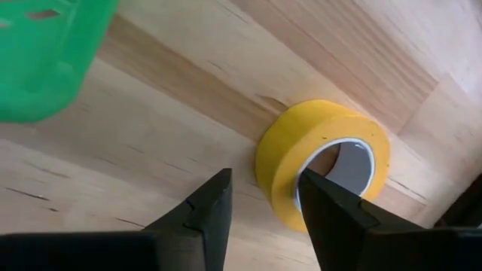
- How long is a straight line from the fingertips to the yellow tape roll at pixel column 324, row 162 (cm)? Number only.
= 4.3
